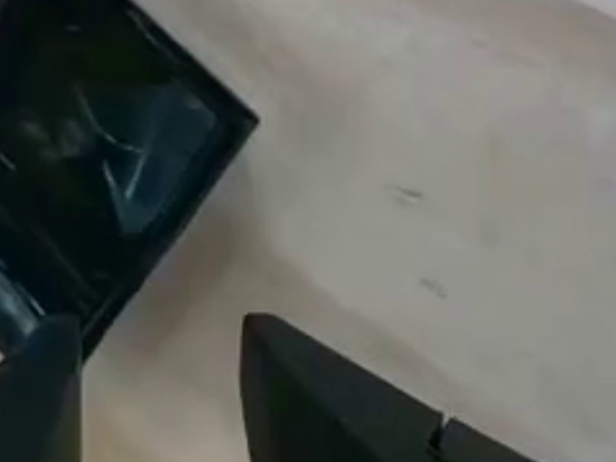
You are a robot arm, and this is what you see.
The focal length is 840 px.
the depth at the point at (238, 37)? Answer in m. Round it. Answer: Roughly 0.12 m from the viewpoint.
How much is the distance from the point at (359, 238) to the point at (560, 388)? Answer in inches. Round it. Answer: Around 1 in, point to point.
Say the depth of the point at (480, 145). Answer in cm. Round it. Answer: 11 cm or so.
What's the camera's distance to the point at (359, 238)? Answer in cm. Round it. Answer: It's about 12 cm away.
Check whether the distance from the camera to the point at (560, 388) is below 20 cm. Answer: yep
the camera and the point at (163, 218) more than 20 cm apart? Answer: nope
